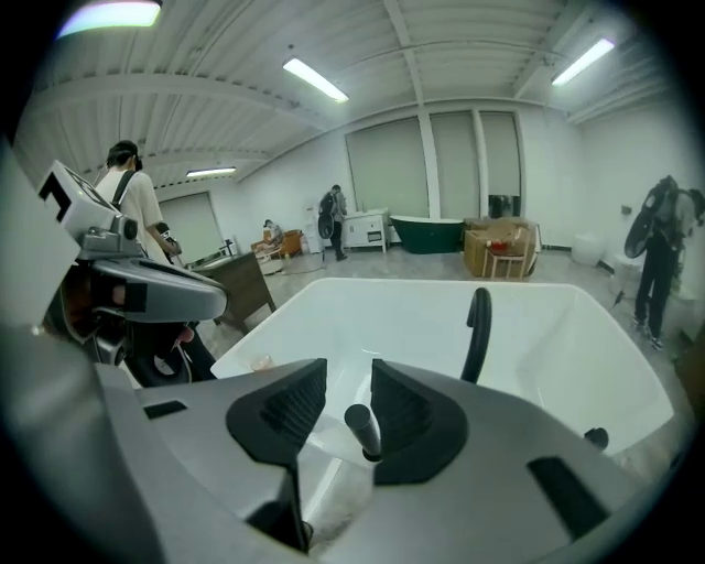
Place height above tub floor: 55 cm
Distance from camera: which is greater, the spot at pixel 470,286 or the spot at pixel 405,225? the spot at pixel 405,225
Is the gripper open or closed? Partly open.
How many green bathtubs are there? There is one green bathtub.
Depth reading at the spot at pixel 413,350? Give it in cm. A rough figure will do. about 86 centimetres
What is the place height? 55 cm
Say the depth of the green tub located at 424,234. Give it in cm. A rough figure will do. about 257 centimetres
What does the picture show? A gripper reaches over a white bathtub in a bright room, with several people, a green bathtub, a white cabinet and cardboard boxes in the background.
